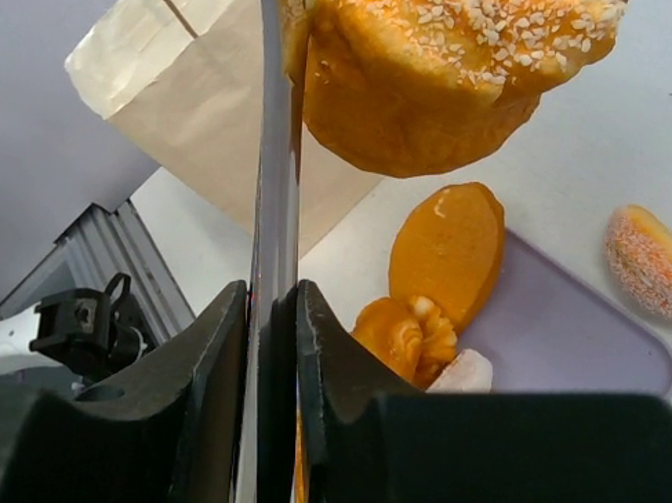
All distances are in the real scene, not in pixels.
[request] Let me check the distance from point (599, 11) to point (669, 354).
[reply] 15 inches
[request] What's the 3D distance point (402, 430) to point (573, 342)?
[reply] 19 inches
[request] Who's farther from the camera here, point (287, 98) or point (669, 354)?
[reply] Point (669, 354)
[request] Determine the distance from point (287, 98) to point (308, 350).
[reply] 3 inches
